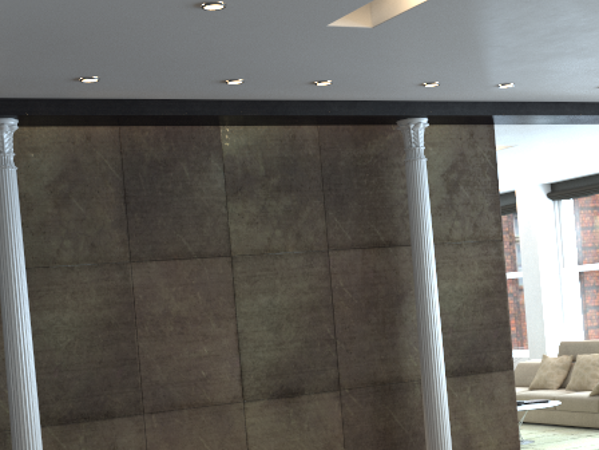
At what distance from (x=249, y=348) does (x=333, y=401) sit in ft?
2.47

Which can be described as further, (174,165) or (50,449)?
(174,165)

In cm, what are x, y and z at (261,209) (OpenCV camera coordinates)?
(-26, -10, 830)

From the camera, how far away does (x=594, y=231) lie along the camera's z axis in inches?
605

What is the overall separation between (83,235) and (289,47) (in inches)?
84.0

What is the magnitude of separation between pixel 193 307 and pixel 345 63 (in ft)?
6.79

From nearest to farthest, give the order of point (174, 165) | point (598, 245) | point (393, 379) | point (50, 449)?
point (50, 449) < point (174, 165) < point (393, 379) < point (598, 245)

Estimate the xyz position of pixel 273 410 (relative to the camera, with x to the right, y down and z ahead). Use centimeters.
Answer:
(-18, 129, 819)

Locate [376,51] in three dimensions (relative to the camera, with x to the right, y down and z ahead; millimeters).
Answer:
(429, -958, 6684)

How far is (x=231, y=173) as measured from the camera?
8.23 meters

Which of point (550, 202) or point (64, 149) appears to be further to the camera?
point (550, 202)

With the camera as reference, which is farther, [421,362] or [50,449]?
[421,362]

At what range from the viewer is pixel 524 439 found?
12298mm

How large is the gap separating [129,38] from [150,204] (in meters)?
2.17

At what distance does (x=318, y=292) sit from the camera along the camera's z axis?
8.43 metres

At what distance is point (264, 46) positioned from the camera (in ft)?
20.8

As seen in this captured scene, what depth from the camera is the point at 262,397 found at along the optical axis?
8160mm

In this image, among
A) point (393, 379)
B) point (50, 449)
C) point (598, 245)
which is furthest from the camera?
point (598, 245)

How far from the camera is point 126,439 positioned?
7709 mm

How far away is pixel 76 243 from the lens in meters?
7.70

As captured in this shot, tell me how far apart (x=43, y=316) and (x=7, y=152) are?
1065 mm

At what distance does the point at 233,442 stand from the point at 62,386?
1.25 meters

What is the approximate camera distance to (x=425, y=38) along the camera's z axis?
21.1 ft
